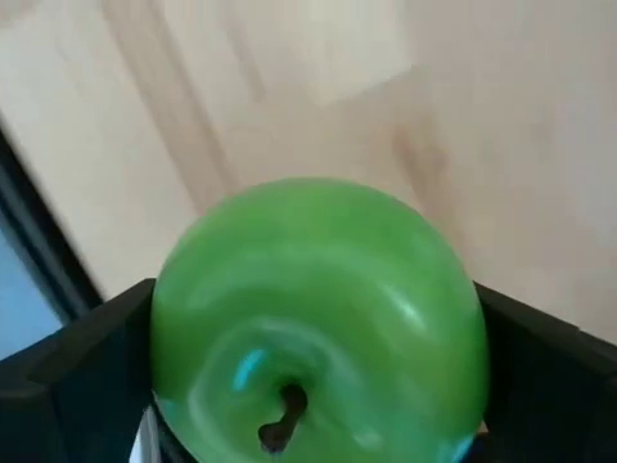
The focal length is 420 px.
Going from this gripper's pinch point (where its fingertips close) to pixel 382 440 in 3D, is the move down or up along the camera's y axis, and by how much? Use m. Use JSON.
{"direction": "down", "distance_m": 0.020}

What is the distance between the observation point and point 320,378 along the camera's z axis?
0.078 m

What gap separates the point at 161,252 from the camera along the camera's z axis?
0.203 m

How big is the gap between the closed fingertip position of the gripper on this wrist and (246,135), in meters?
0.101

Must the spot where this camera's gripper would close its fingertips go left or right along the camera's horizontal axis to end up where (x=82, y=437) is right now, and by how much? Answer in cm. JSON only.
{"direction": "left", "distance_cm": 3.4}

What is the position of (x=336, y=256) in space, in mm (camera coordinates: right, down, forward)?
(5, 5, 76)

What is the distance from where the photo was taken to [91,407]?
2.53 inches

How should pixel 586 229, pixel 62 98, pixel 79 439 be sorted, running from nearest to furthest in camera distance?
pixel 79 439, pixel 62 98, pixel 586 229

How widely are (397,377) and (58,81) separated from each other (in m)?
0.187

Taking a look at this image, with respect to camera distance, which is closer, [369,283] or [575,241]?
[369,283]

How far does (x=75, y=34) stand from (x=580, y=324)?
0.277 meters

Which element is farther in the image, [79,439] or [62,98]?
[62,98]

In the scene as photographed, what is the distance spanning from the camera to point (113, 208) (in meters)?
0.195

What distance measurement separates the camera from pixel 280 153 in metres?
0.189

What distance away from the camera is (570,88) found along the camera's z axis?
185mm

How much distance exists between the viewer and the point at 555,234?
206mm

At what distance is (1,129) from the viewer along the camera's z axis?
180mm

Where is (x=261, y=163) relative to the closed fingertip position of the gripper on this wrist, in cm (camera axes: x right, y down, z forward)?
(-2.1, -4.9, 8.0)

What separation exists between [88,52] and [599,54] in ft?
0.707

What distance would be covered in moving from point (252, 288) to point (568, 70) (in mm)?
176

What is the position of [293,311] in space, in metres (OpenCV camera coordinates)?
(-0.003, 0.015, 0.076)

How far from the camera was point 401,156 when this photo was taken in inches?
7.54

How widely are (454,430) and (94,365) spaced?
6.4cm

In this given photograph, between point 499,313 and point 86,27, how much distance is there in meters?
0.188

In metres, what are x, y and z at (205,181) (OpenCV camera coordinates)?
(-0.049, -0.023, 0.192)

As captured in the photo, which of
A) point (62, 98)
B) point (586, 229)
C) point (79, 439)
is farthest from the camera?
point (586, 229)

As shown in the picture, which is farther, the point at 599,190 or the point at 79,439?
the point at 599,190
